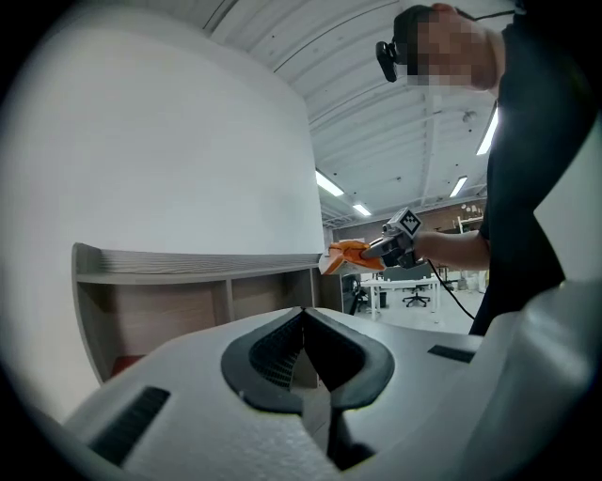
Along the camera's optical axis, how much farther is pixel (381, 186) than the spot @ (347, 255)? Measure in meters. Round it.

2.8

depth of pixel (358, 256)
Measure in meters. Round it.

0.4

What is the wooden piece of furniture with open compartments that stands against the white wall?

A shelf unit

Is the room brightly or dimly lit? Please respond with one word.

Brightly

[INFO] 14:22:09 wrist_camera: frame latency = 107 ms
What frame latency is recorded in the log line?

107 ms

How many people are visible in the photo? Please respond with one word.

One

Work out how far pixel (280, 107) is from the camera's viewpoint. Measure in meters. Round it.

0.8

